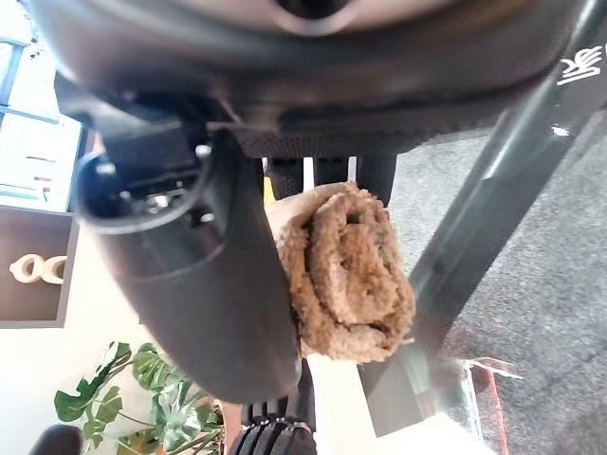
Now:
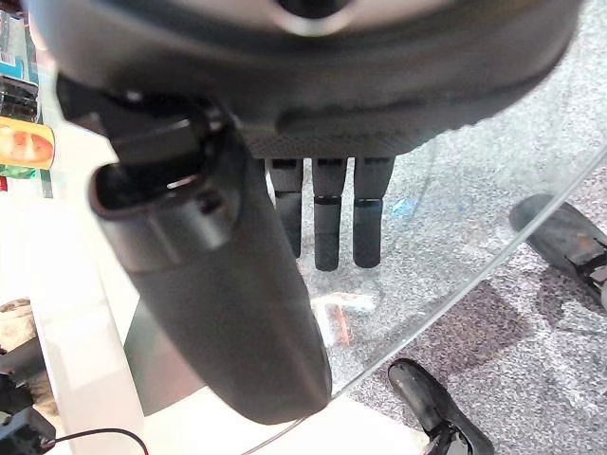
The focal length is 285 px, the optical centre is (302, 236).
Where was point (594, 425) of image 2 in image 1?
out of view
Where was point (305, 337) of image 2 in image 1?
on the gripper
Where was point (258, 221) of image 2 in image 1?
on the gripper
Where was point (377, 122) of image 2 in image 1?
on the gripper
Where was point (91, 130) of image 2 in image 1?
moved
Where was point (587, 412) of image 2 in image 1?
out of view
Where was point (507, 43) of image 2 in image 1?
on the gripper
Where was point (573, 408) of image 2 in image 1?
out of view
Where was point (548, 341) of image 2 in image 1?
out of view
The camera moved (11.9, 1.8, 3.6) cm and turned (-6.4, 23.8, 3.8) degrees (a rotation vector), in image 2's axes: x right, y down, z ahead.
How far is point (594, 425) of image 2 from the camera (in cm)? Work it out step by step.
In image 1: out of view, so can't triangulate
Depth ~ 46.7 cm
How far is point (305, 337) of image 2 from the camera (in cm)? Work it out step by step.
In image 1: it moves with the camera, so can't triangulate
Depth ~ 9.2 cm
